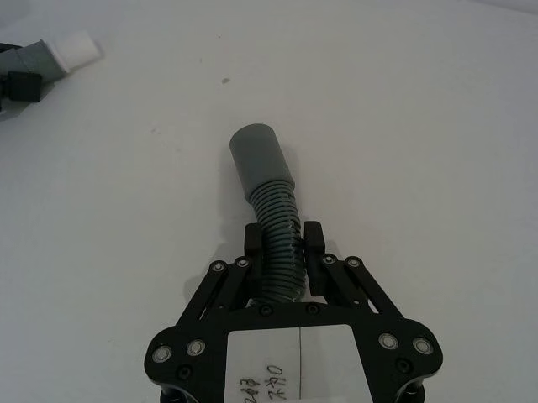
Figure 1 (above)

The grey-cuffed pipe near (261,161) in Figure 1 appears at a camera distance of 176mm.
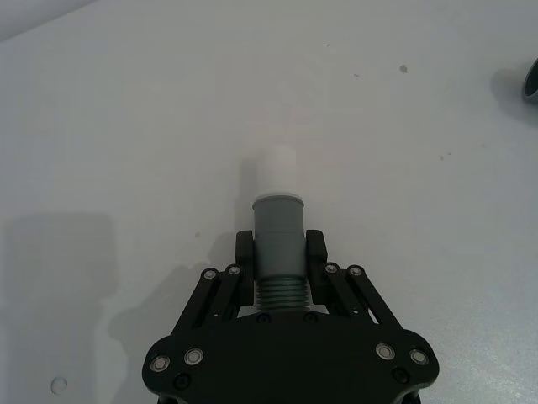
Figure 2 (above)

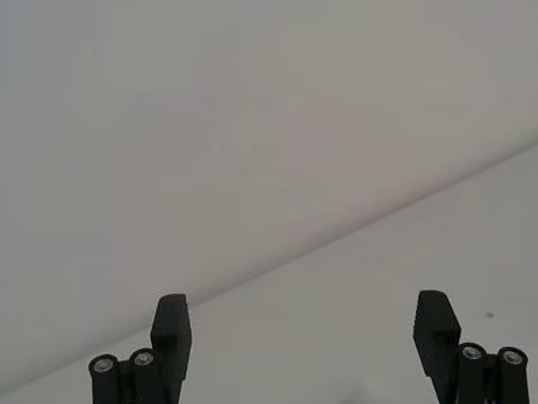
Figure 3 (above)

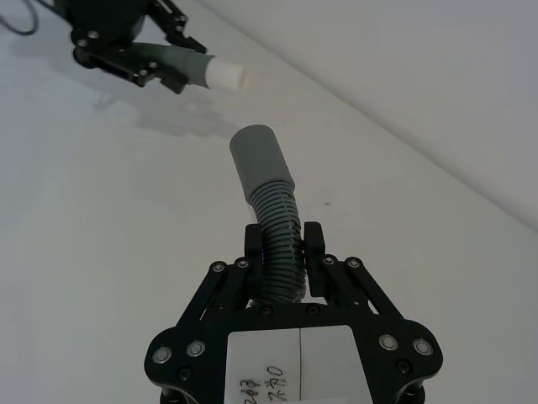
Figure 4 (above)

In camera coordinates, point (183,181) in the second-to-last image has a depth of 437mm.
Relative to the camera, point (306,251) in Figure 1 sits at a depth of 160mm.
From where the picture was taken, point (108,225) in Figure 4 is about 279mm away.
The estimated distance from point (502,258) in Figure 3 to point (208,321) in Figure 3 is 247mm.
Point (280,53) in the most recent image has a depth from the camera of 476mm.
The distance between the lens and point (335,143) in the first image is 200mm.
